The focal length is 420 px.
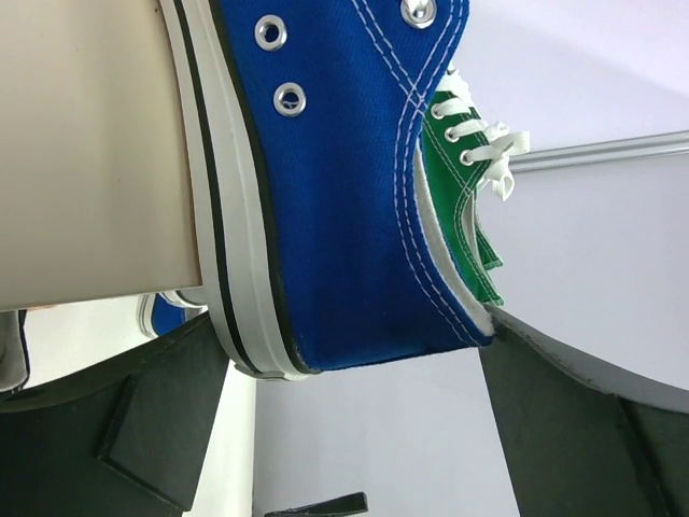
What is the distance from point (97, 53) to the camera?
3.95 inches

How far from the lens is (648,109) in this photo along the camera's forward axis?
26.08 inches

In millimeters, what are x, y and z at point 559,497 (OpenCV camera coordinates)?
(44, 50, 88)

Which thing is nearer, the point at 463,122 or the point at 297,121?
the point at 297,121

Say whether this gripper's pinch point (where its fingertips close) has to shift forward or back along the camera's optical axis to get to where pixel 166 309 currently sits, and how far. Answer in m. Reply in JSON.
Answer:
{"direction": "forward", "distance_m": 0.467}

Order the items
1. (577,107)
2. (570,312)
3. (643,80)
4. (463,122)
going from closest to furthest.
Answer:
(463,122) < (643,80) < (577,107) < (570,312)

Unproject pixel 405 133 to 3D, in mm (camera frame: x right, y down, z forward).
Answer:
(14, -31, 104)

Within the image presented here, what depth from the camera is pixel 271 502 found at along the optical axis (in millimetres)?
894

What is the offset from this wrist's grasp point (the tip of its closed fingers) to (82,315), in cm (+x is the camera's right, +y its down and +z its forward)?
(-34.7, 5.3, 38.8)

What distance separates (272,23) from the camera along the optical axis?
0.099m

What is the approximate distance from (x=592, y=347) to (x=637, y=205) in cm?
26.7

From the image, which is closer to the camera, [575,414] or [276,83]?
[575,414]

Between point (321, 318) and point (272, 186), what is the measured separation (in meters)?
0.039

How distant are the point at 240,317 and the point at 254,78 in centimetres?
6.4

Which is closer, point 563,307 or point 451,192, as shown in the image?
point 451,192

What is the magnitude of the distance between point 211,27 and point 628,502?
0.129 metres

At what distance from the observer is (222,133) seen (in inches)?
4.22

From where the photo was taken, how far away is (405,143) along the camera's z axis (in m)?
0.105

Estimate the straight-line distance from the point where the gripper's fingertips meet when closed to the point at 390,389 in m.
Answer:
0.741

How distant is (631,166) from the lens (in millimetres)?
758

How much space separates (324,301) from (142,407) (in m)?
0.051

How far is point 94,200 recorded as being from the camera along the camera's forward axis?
0.105m

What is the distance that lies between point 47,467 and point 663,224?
0.895 meters

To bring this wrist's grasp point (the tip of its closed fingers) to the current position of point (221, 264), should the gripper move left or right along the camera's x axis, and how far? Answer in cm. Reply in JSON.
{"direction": "left", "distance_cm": 3.6}

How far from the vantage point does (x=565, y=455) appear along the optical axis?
8.4cm

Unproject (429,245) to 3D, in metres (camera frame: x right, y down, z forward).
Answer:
(0.021, -0.004, 0.113)

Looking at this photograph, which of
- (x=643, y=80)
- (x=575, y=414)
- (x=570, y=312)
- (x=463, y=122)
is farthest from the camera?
(x=570, y=312)
